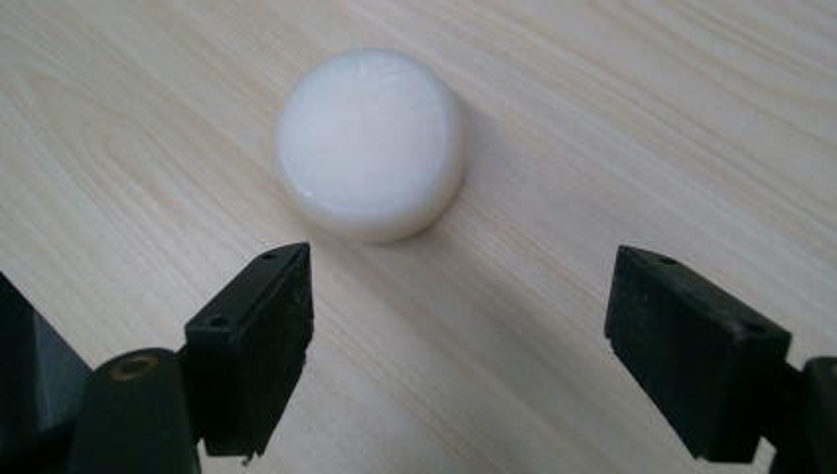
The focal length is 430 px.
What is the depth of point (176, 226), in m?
0.179
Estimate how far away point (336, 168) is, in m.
0.138
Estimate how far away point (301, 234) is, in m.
0.173
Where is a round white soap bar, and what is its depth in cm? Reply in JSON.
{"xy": [370, 137], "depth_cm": 13.9}
